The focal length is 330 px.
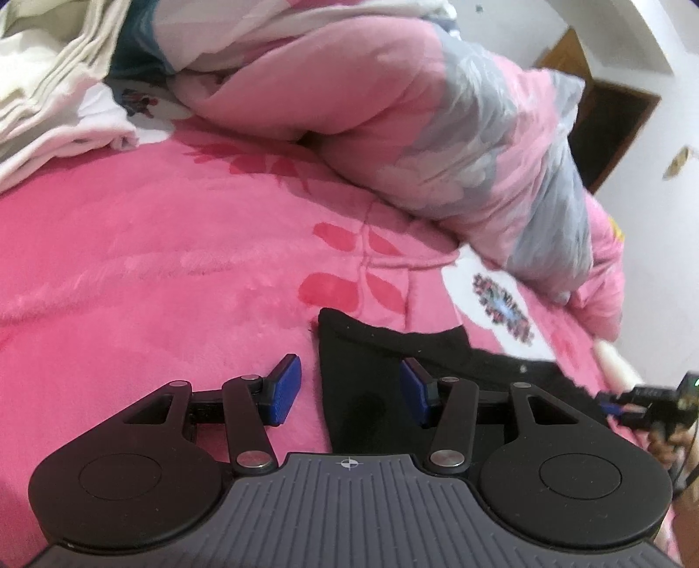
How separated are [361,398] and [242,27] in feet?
1.005

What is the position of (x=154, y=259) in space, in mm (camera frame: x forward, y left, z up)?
(150, 104, 15)

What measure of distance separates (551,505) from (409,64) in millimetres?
310

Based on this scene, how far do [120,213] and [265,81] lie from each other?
0.181 metres

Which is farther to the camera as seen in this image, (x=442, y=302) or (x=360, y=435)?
(x=442, y=302)

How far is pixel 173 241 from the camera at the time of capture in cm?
16.9

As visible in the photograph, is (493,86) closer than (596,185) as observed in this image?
Yes

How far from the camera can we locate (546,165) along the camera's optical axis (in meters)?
0.445

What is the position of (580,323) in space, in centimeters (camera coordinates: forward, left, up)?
(73.4, -63.1, -9.8)

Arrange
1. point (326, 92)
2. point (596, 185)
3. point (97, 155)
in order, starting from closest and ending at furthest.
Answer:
1. point (97, 155)
2. point (326, 92)
3. point (596, 185)

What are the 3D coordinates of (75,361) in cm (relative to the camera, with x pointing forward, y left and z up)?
(8.9, 10.5, -2.8)

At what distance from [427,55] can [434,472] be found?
310mm

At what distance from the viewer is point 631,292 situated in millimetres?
1248

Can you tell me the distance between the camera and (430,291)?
1.096 feet

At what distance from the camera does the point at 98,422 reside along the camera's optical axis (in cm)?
8.1

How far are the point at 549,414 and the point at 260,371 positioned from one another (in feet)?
0.395

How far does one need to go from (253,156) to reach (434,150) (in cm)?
19.2

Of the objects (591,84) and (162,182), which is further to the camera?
(591,84)

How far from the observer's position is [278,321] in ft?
0.584

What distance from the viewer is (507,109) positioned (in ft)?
1.016

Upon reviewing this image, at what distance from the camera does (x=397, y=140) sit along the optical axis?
1.046 feet

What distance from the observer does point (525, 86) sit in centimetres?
35.4

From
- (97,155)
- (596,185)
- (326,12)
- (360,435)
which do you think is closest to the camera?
(360,435)
